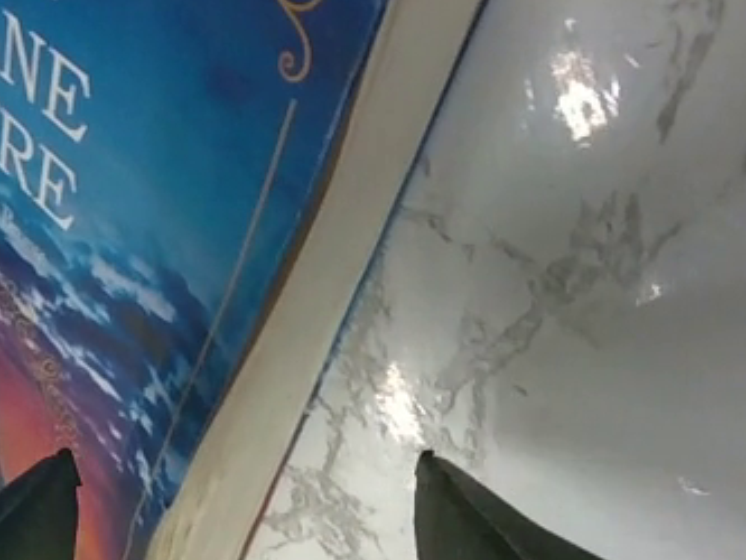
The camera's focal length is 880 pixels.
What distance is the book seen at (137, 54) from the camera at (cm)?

13.2 cm

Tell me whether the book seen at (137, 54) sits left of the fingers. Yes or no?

Yes

